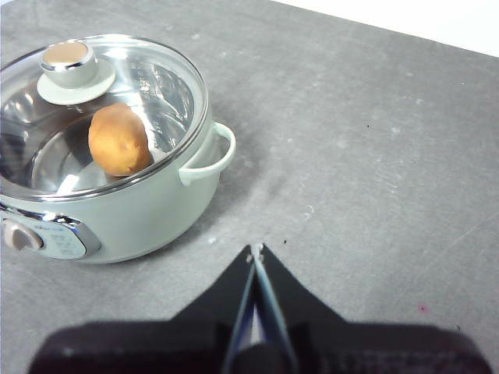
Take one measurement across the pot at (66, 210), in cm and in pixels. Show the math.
True size ≈ 26.0 cm
Edge pixels: (117, 35), (117, 261)
Size in the image = 261 − 35 = 226 px
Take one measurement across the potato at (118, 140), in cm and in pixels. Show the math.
True size ≈ 5.9 cm
Edge pixels: (90, 149), (145, 132)
Size in the image = √((145 − 90)² + (149 − 132)²) = 58 px
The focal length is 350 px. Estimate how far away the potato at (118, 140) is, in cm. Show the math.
Distance from the camera = focal length × true size ÷ size in the image = 350 × 5.9 ÷ 58 = 35.6 cm
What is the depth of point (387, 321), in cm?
35.9
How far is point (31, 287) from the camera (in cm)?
37.9
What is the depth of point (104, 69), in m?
0.335
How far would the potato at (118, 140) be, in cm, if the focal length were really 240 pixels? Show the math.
Distance from the camera = focal length × true size ÷ size in the image = 240 × 5.9 ÷ 58 = 24.4 cm
